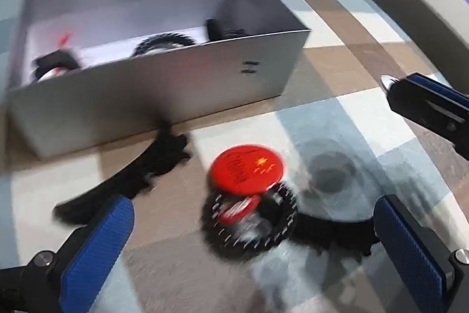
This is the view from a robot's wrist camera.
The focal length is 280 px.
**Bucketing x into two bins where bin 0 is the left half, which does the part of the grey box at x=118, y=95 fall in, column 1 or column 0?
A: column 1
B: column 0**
B

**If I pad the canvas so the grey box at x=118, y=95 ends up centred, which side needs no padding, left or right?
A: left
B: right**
B

